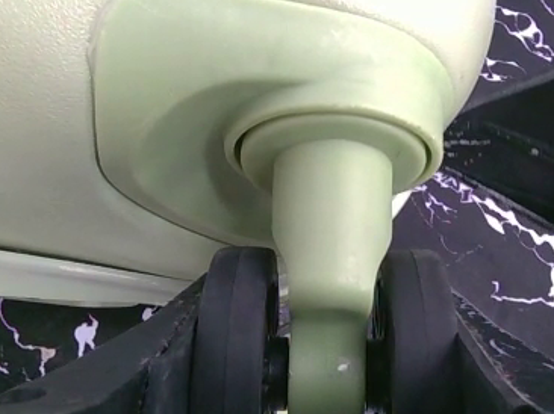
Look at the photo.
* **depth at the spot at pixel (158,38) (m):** 0.110
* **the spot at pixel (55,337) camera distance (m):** 0.289
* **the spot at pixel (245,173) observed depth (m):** 0.127
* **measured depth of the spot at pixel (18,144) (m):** 0.127
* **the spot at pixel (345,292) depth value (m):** 0.110
